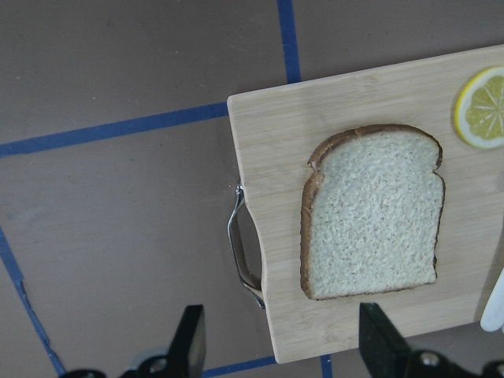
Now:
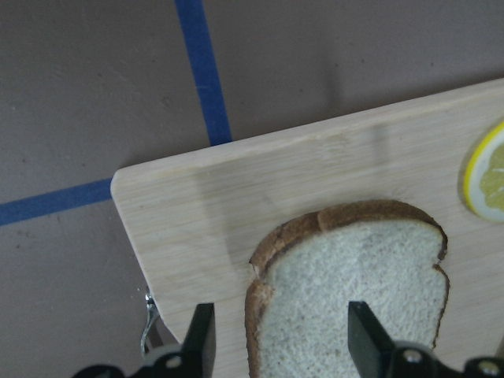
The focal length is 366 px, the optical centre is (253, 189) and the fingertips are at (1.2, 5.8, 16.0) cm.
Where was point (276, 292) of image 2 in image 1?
[325, 179]
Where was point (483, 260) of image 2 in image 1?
[472, 181]
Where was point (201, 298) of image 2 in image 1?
[273, 187]
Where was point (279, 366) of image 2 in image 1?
[323, 244]
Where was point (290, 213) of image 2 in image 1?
[336, 129]
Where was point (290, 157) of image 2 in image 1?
[338, 88]
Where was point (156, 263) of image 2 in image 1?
[248, 157]
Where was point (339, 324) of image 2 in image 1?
[367, 214]
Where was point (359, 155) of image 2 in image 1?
[383, 90]
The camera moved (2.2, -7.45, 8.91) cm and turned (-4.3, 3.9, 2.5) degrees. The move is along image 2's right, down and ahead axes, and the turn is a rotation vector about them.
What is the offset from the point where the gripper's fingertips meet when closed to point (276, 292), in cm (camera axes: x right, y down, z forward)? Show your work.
Same point in image 1: (325, 179)
Lens distortion: small
With the camera's turn undone = (325, 179) rotated by (4.3, -3.9, -2.5) degrees = (299, 149)
Shift in y = 149 − 292 = -143 px
Pixels from centre = 149 − 189 = -40 px
Depth = (focal length × move down − pixels from centre × move ahead) / shift = (366 × (-7.45) − (-40) × 8.91) / (-143) = (-2726.7 − (-356.4)) / (-143) = -2370.3 / (-143) = 16.6 cm
Right of the camera = (x − centre x) × depth / focal length = (276 − 253) × 16.6 / 366 = 1.0 cm
Down from the camera = (y − centre y) × depth / focal length = (292 − 189) × 16.6 / 366 = 4.7 cm
From the fingertips = (right, down, depth) − fingertips = (1.0, 4.7, 16.6) − (1.2, 5.8, 16.0) = (-0.2, -1.1, 0.6) cm
Between the fingers? maybe
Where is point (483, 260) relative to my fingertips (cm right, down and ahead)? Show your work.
Same point in image 1: (472, 181)
Lens distortion: small
With the camera's turn undone = (472, 181) rotated by (4.3, -3.9, -2.5) degrees = (439, 145)
Shift in y = 145 − 260 = -115 px
Pixels from centre = 145 − 189 = -44 px
Depth = (focal length × move down − pixels from centre × move ahead) / shift = (366 × (-7.45) − (-44) × 8.91) / (-115) = (-2726.7 − (-392.04)) / (-115) = -2334.66 / (-115) = 20.3 cm
Right of the camera = (x − centre x) × depth / focal length = (483 − 253) × 20.3 / 366 = 12.8 cm
Down from the camera = (y − centre y) × depth / focal length = (260 − 189) × 20.3 / 366 = 3.9 cm
From the fingertips = (right, down, depth) − fingertips = (12.8, 3.9, 20.3) − (1.2, 5.8, 16.0) = (11.6, -1.9, 4.3) cm
Between the fingers? no
